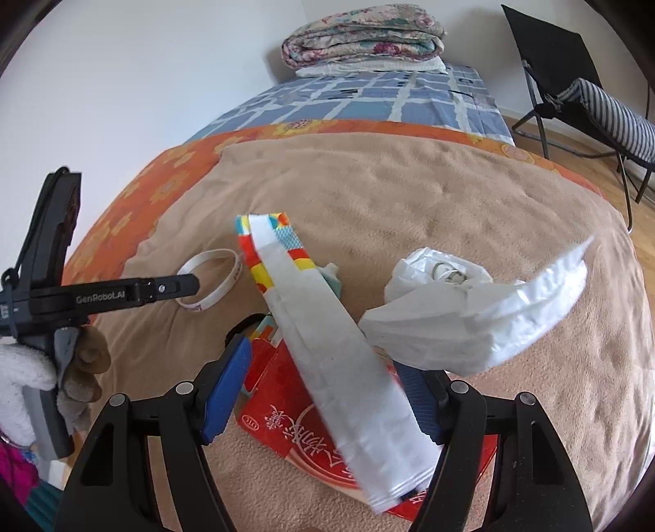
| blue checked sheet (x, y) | x=368, y=102 |
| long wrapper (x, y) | x=310, y=327 |
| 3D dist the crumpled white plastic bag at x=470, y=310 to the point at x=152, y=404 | 10 cm |
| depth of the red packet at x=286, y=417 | 12 cm |
